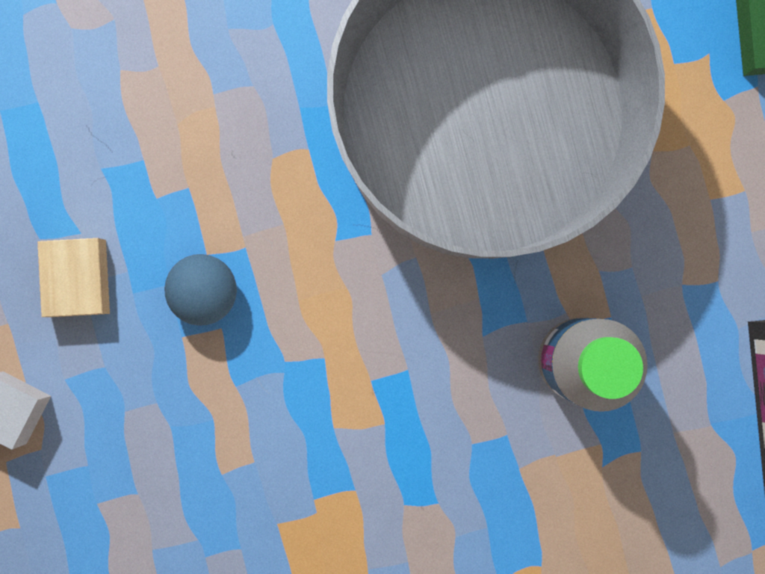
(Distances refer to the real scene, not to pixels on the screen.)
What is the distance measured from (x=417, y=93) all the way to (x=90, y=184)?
0.194m

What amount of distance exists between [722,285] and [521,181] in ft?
0.426

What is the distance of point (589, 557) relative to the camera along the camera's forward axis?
0.773m

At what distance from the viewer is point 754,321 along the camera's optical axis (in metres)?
0.678

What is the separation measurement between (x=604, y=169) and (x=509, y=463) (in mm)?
176

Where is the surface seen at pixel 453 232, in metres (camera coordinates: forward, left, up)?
(0.772, -0.041, 0.031)

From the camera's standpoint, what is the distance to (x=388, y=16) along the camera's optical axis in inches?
30.46

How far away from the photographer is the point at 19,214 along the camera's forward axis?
0.776m

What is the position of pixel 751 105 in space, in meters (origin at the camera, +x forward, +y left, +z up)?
(0.777, -0.211, 0.104)

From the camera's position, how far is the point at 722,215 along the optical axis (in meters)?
0.776

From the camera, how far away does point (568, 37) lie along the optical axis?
2.537 ft

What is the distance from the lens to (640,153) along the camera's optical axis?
695 mm

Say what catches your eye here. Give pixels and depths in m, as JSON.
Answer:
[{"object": "bottle", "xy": [593, 362], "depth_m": 0.665}, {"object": "block", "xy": [73, 277], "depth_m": 0.753}]

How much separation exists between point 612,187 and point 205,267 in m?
0.224

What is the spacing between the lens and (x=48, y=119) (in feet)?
2.548
